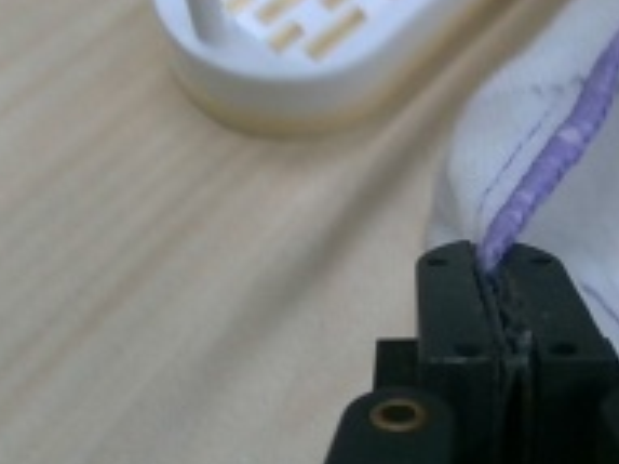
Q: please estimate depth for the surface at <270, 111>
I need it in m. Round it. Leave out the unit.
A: 0.18
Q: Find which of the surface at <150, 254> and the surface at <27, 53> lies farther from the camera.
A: surface at <27, 53>
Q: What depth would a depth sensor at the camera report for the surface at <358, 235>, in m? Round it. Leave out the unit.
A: 0.18
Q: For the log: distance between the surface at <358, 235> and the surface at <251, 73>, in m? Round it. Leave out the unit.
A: 0.05
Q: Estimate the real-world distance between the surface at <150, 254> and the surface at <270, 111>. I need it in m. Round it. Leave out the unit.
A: 0.05
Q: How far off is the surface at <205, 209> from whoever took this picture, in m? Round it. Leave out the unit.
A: 0.18
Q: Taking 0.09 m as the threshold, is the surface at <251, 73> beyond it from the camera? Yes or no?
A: Yes.
